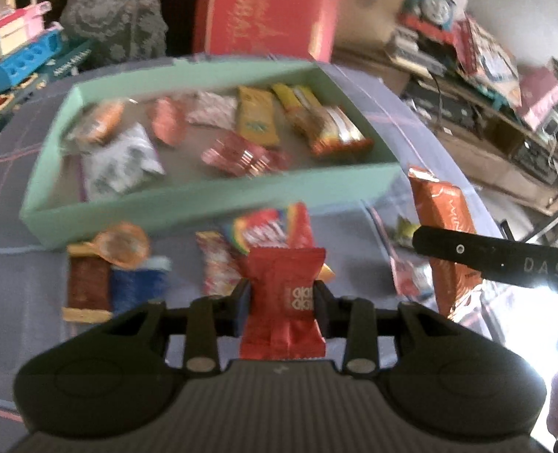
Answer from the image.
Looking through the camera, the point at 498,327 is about 23.8 centimetres away.
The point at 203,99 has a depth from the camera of 35.3 centimetres.
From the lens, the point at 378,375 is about 5.6 centimetres away.
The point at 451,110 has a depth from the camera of 84.6 centimetres.
